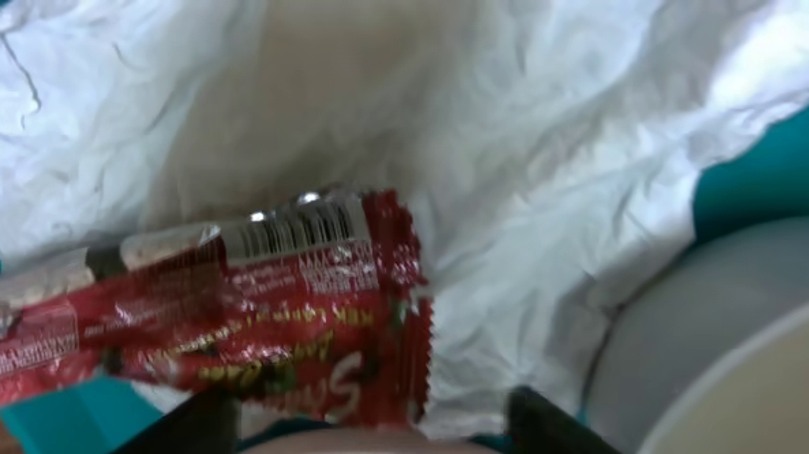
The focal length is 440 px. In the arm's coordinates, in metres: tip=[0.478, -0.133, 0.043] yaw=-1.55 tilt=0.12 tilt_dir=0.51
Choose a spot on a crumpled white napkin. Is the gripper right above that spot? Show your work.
Crumpled white napkin: at (388, 123)
Spot straight below the gripper: (370, 396)
Offset right in the picture ≈ 0.002 m
Offset up in the picture ≈ 0.055 m
Picture right, in the arm's axes = (cos(yaw), sin(yaw)) = (cos(-1.55), sin(-1.55)) = (0.021, -1.000)
Picture up, in the arm's axes = (-sin(yaw), cos(yaw)) = (1.000, 0.021)
Move = offset right × picture right + offset up × picture up = 0.002 × (0.021, -1.000) + 0.055 × (1.000, 0.021) = (0.055, -0.001) m
New position = tip + move = (0.478, -0.133) + (0.055, -0.001) = (0.533, -0.134) m
Length of the move = √(0.055² + (-0.001)²) = 0.055 m
Lined up (within 0.02 m)? 0.055 ≥ 0.02, so no
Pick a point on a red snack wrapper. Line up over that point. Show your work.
Red snack wrapper: at (210, 321)
Spot straight below the gripper: (370, 396)
Offset right in the picture ≈ -0.035 m
Offset up in the picture ≈ 0.017 m
Picture right, in the arm's axes = (cos(yaw), sin(yaw)) = (cos(-1.55), sin(-1.55)) = (0.021, -1.000)
Picture up, in the arm's axes = (-sin(yaw), cos(yaw)) = (1.000, 0.021)
Move = offset right × picture right + offset up × picture up = -0.035 × (0.021, -1.000) + 0.017 × (1.000, 0.021) = (0.016, 0.035) m
New position = tip + move = (0.478, -0.133) + (0.016, 0.035) = (0.494, -0.098) m
Length of the move = √(0.016² + 0.035²) = 0.038 m
Lined up to begin with (within 0.02 m)? 0.038 ≥ 0.02, so no
